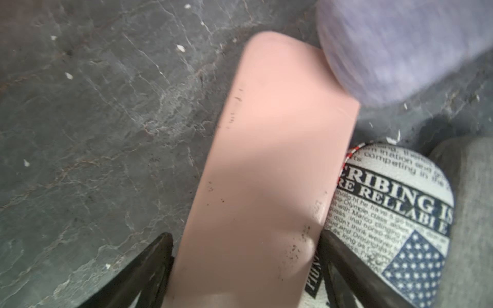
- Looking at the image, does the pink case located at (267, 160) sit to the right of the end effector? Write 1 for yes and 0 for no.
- 1
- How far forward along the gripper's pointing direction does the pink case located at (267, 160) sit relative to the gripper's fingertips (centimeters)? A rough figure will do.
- roughly 1 centimeter
